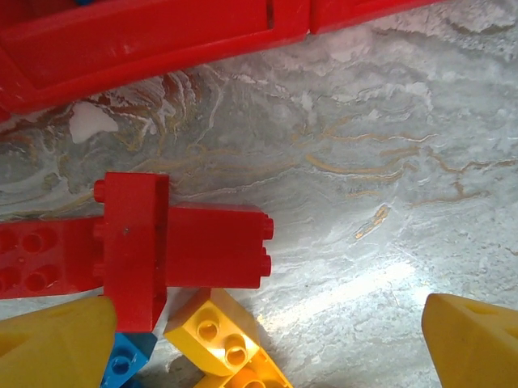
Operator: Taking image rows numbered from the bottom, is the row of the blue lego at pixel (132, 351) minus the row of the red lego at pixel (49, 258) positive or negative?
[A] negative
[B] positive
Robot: [A] negative
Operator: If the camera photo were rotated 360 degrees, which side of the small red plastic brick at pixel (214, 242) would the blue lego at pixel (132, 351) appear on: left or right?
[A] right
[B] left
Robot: [B] left
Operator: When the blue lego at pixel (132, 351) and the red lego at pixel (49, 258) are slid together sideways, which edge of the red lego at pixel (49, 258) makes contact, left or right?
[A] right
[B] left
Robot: [A] right
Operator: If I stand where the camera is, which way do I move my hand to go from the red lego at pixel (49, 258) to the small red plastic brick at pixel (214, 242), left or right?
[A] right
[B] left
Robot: [A] right
